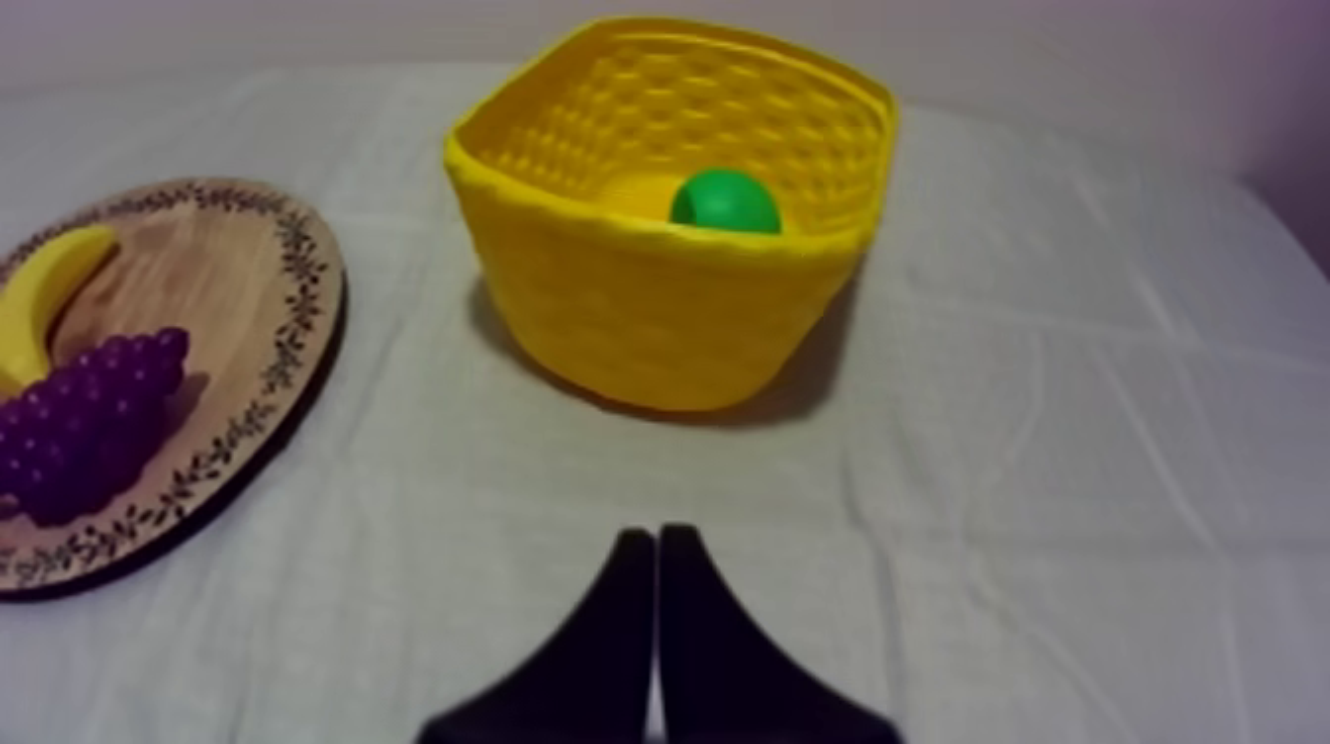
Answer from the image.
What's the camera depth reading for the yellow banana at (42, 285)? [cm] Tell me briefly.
About 32.1cm from the camera.
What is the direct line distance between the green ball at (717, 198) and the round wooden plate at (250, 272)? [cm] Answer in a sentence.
I get 25.9cm.
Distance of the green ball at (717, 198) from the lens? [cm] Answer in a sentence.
I'd say 37.5cm.
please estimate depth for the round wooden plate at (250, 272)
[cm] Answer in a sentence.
The round wooden plate at (250, 272) sits about 37.4cm away.
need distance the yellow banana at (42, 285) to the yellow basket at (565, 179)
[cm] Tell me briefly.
Roughly 31.8cm in a straight line.
